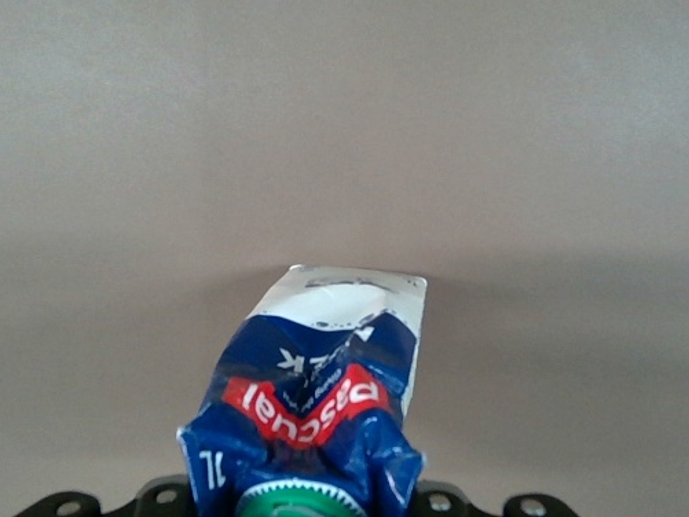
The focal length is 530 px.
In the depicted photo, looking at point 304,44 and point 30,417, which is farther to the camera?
point 30,417

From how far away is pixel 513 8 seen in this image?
28.6cm

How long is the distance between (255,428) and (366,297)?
70 mm

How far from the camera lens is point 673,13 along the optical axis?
284 millimetres

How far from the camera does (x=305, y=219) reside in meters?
0.31

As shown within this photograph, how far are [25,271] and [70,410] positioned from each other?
0.09m

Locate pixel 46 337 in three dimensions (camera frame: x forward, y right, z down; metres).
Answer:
(0.327, -0.185, 0.049)

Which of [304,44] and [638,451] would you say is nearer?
[304,44]

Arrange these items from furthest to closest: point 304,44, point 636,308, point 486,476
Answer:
point 486,476, point 636,308, point 304,44

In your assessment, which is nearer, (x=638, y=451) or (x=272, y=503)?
(x=272, y=503)

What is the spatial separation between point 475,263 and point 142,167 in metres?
0.20

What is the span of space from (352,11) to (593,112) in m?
0.14

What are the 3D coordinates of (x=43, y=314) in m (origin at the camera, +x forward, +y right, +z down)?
(0.324, -0.185, 0.034)

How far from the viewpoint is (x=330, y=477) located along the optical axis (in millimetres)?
119

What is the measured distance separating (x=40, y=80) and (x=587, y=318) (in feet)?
1.13

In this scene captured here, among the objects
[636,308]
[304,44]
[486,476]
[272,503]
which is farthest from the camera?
[486,476]

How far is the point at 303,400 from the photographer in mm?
138

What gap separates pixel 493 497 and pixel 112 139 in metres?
0.32

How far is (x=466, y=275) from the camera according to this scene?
12.32 inches

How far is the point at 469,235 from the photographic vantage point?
309 millimetres

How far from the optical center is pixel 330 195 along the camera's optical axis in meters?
0.31

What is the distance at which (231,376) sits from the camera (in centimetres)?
13.9

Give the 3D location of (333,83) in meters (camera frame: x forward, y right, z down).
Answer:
(0.295, -0.006, -0.097)
